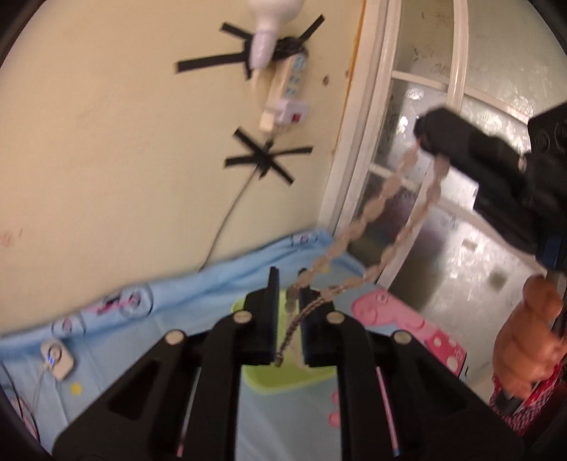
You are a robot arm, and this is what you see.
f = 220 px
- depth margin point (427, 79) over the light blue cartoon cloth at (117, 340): 133 mm
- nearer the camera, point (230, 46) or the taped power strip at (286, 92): point (230, 46)
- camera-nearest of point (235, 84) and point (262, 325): point (262, 325)
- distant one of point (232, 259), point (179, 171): point (232, 259)
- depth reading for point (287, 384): 271 mm
